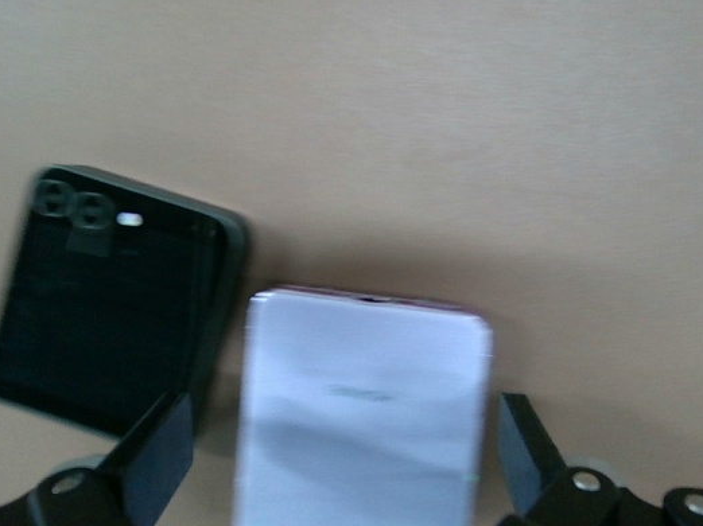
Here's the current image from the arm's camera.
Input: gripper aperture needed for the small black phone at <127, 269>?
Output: Maybe 7.1 cm.
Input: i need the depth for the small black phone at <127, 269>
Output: Looks like 16.6 cm.
